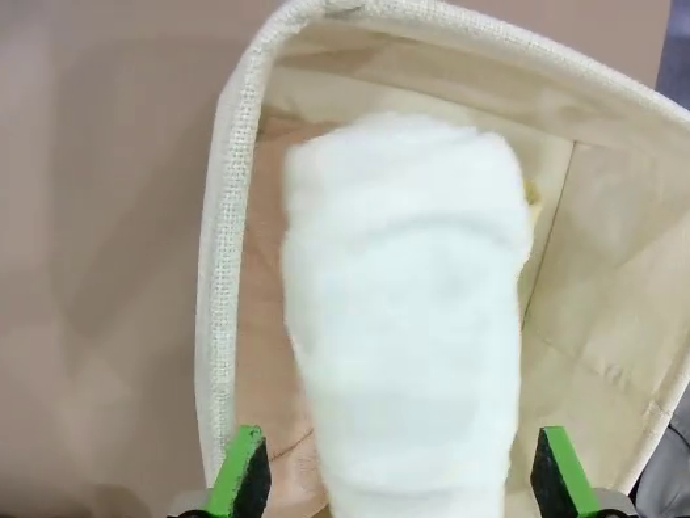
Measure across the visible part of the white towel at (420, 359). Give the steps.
Actual span ≈ 7.7 cm
Opposite edges: (295, 356), (518, 363)
Span in the image = √((518 - 295)² + (363 - 356)²) = 223 px
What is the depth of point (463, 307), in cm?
14.4
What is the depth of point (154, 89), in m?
0.196
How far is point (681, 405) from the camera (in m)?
0.445
